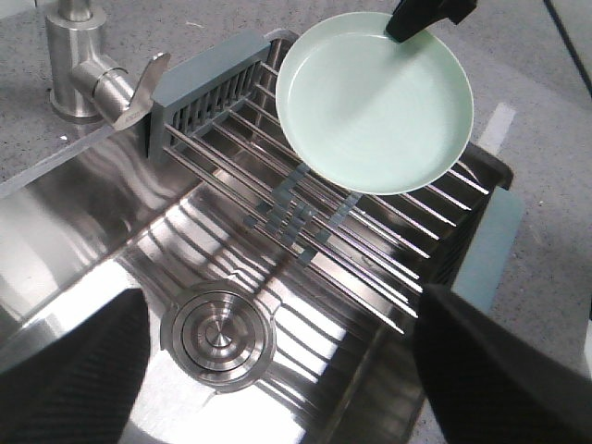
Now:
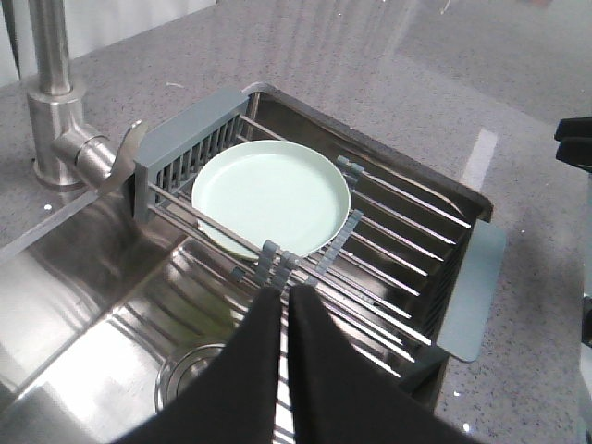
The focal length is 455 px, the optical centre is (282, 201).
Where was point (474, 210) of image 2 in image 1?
[492, 177]
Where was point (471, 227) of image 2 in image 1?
[489, 193]
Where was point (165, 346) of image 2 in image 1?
[171, 288]
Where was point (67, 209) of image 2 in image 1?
[82, 141]
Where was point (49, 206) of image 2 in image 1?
[65, 137]
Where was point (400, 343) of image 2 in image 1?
[405, 301]
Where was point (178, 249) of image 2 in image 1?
[189, 196]
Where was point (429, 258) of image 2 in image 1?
[442, 222]
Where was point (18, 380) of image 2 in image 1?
[21, 310]
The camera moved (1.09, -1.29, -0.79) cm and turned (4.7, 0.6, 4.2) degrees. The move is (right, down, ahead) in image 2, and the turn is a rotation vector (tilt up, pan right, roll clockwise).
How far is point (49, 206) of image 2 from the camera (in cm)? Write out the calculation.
Match in image 1: (65, 137)
Lens distortion: small
Corrected for the turn = (65, 137) rotated by (-4.7, -0.6, -4.2) degrees = (58, 191)
Shift in y = 191 - 206 = -15 px
Pixels from centre = 191 - 201 = -10 px
Depth = (focal length * move down - pixels from centre * move ahead) / shift = (455 * (-1.29) - (-10) * (-0.79)) / (-15) = (-586.95 - 7.9) / (-15) = -594.85 / (-15) = 39.7 cm
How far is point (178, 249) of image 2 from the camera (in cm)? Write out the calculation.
Match in image 1: (189, 196)
Lens distortion: small
Corrected for the turn = (189, 196) rotated by (-4.7, -0.6, -4.2) degrees = (185, 240)
Shift in y = 240 - 249 = -9 px, too small to triangulate
Depth by eye ~ 61.2 cm
